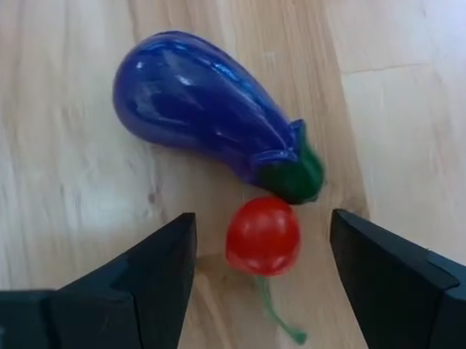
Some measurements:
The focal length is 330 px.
[request] In this image, how far are the gripper's fingertips from the small red round fruit, in inches?
[reply] Approximately 0.4 in.
